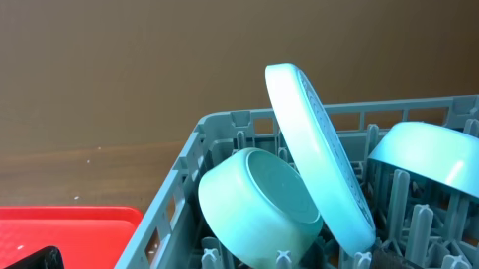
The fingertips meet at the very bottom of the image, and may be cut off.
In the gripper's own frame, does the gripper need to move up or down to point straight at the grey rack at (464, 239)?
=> It's down.
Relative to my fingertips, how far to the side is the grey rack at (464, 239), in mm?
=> Approximately 240 mm to the right.
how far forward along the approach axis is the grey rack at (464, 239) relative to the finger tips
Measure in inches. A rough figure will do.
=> Close to 7 in.
